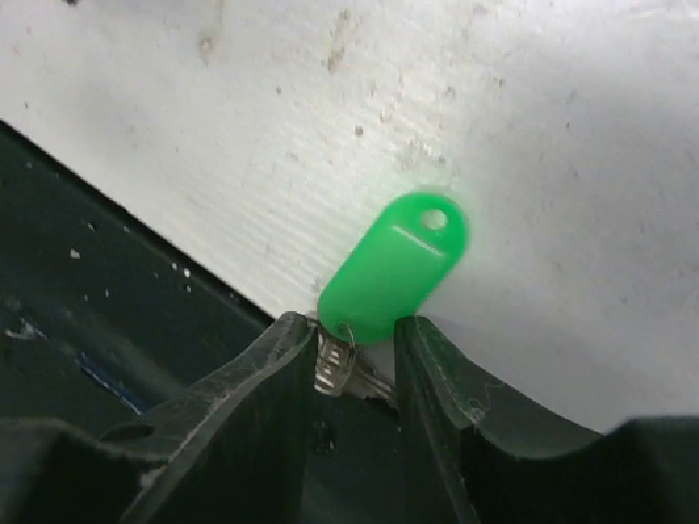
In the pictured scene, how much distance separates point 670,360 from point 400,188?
0.074 meters

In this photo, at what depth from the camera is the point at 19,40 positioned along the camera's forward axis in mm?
171

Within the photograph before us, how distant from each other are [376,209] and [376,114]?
0.077 feet

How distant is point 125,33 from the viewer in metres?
0.156

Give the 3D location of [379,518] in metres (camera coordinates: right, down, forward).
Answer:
(0.009, 0.080, 0.179)

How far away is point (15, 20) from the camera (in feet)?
0.556

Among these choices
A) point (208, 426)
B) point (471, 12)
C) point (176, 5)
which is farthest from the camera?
point (176, 5)

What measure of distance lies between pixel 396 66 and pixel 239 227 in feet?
0.208

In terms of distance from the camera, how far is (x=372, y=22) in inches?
5.05

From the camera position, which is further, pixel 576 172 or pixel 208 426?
pixel 576 172

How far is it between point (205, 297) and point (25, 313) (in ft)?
0.270

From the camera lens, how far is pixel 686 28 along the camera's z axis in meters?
0.105

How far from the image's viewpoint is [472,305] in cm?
14.2

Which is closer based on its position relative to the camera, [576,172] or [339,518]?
[576,172]

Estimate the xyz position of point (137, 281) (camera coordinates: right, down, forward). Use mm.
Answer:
(-68, 6, 186)

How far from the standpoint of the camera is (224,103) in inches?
5.93

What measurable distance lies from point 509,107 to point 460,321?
54 mm

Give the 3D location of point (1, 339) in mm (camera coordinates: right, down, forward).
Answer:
(-134, 30, 222)

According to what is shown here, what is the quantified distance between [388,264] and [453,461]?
7.9 centimetres

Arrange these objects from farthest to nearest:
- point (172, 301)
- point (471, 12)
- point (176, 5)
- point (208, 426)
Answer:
point (172, 301) → point (176, 5) → point (471, 12) → point (208, 426)

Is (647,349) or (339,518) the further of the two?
(339,518)

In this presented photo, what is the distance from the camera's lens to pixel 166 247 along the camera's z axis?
177mm

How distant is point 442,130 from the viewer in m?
0.131
